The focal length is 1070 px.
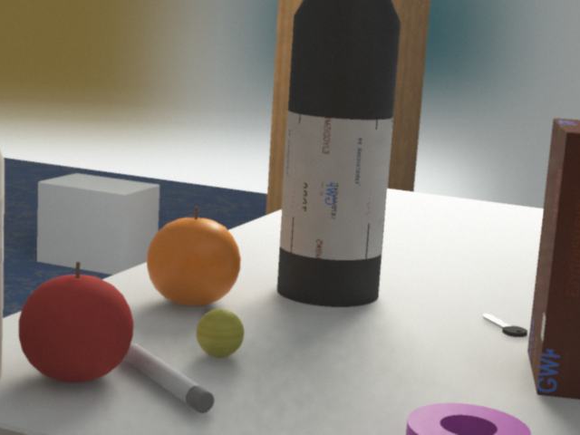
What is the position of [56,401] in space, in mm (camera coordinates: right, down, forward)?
(-140, 110, 645)

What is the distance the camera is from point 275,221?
3.953 feet

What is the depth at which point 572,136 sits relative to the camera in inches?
26.42

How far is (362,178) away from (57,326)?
0.312 metres

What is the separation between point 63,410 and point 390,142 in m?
0.376

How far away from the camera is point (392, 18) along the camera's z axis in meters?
0.854

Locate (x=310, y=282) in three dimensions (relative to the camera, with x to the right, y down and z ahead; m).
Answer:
(0.017, 0.053, 0.880)

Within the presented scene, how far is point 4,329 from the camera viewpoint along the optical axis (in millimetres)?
772

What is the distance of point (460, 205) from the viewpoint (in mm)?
1380

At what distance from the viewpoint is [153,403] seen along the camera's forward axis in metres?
0.650

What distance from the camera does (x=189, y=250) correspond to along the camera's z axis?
0.824 m

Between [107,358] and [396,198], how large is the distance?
787 millimetres

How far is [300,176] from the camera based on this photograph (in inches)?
34.31

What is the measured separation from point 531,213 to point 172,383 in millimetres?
798
